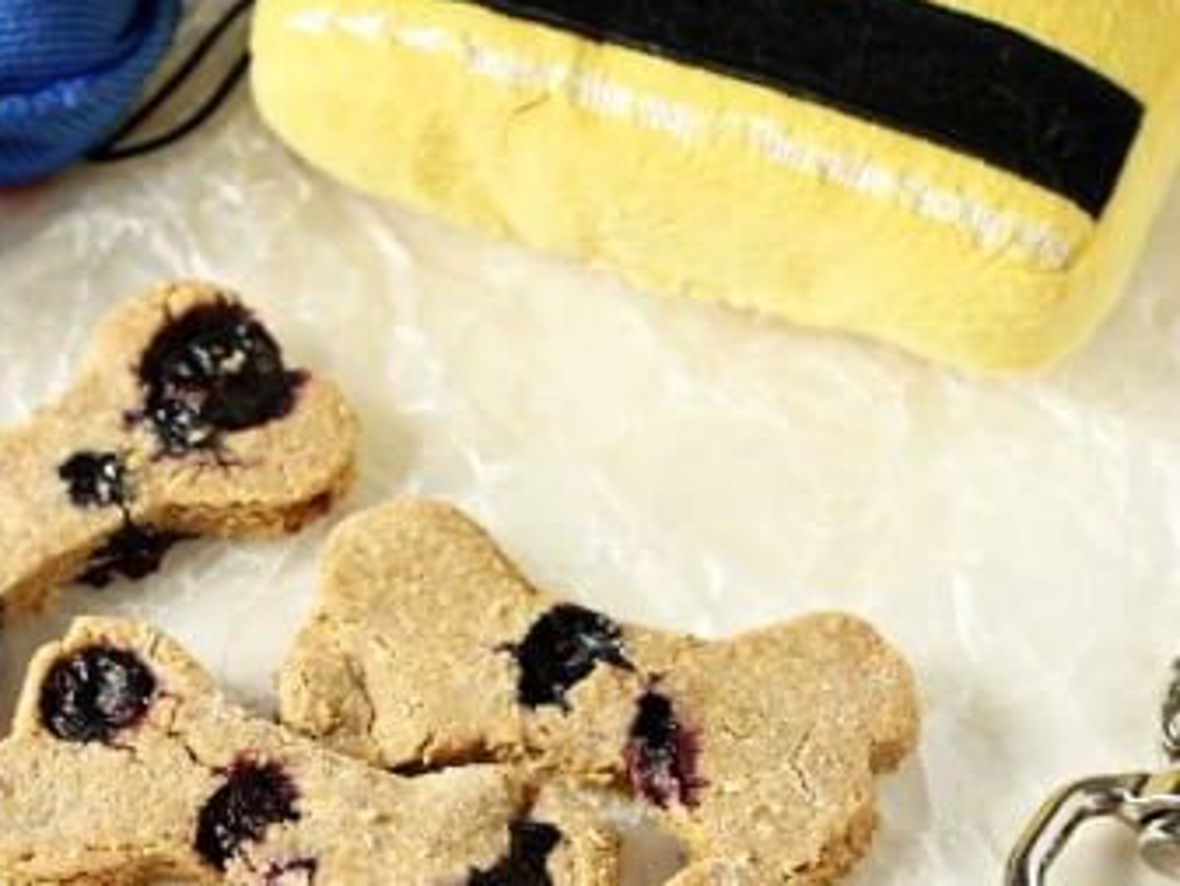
Edge to edge, the dried blueberry at 211,376 spans 1.8 centimetres.
The segment joining the dried blueberry at 211,376 and the black stripe on plush toy at 740,19 has a length of 8.7 centimetres.
